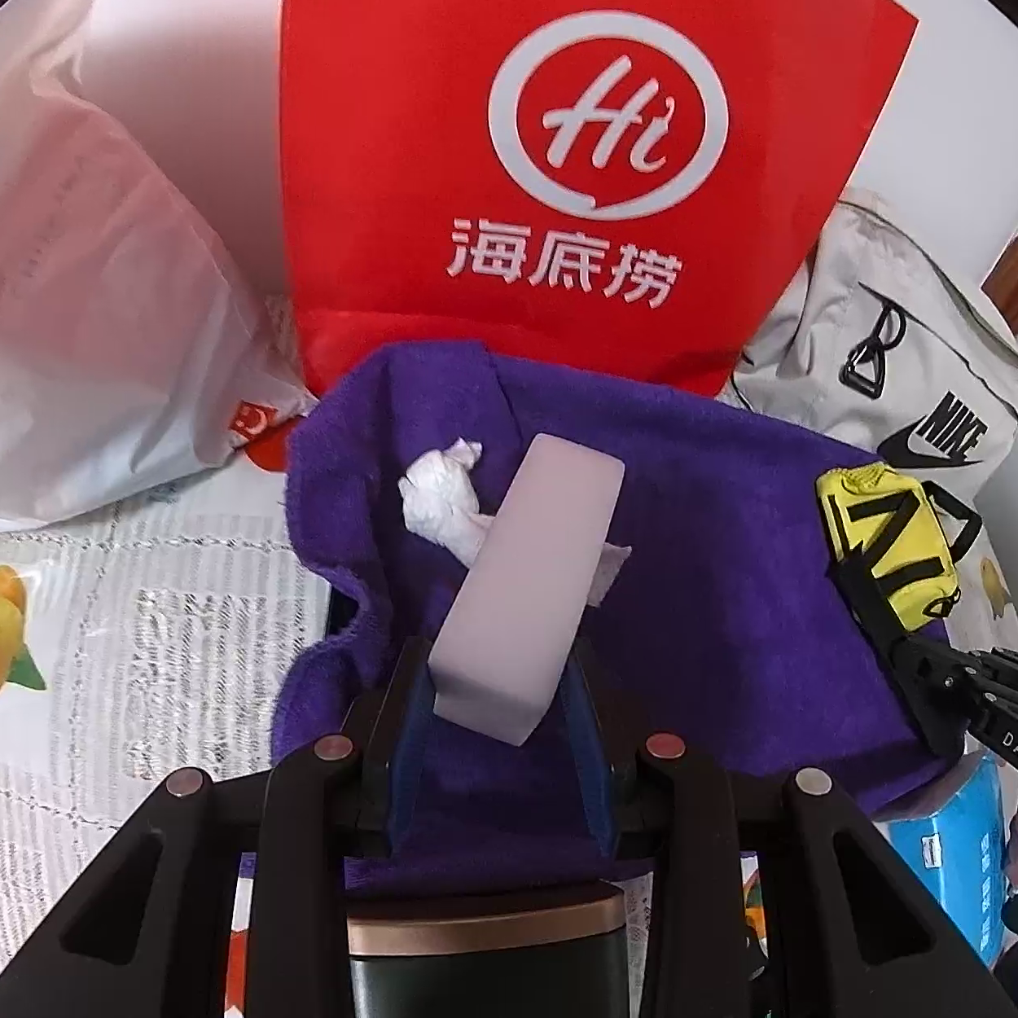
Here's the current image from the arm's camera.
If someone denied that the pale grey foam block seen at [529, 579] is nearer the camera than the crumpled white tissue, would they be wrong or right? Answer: Wrong
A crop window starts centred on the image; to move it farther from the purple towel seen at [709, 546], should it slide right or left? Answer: Left
